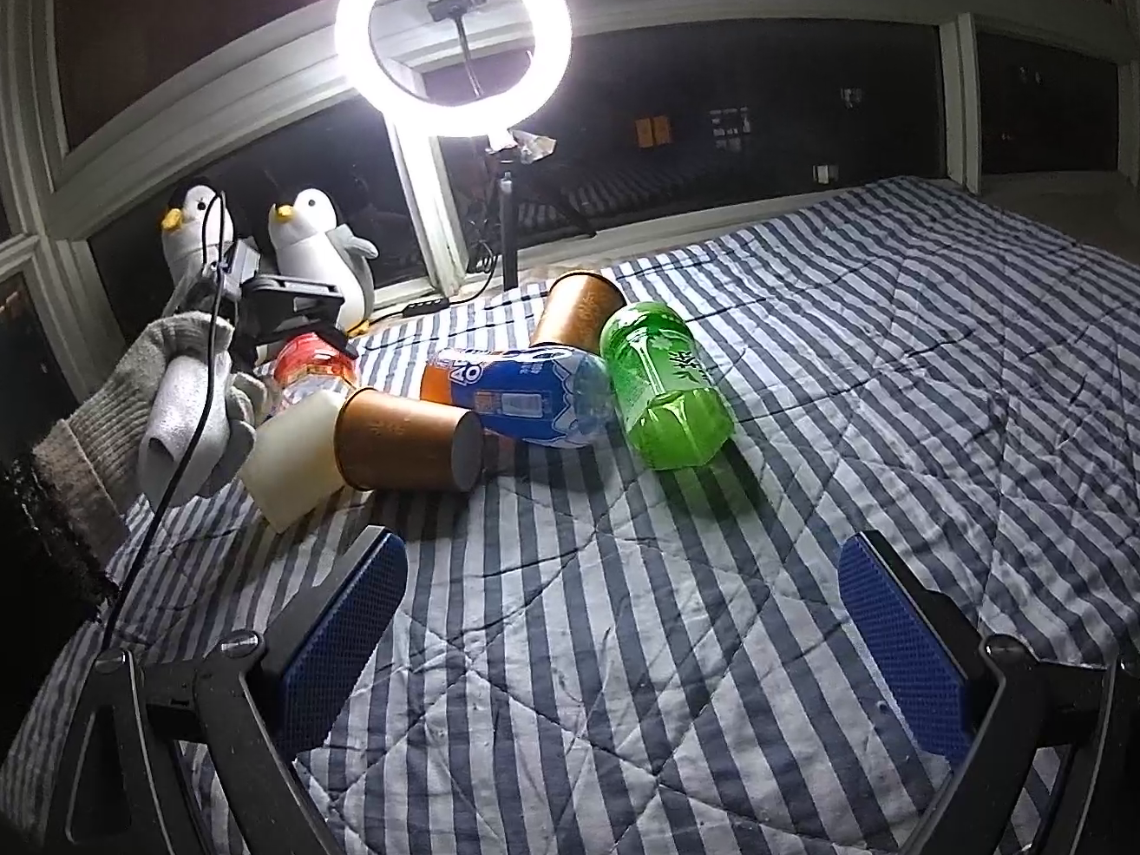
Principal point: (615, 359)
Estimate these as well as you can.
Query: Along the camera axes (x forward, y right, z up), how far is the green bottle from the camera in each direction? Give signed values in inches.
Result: (11.9, 1.3, -0.9)
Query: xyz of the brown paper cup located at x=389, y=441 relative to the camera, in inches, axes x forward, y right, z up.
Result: (12.3, -5.7, -1.5)
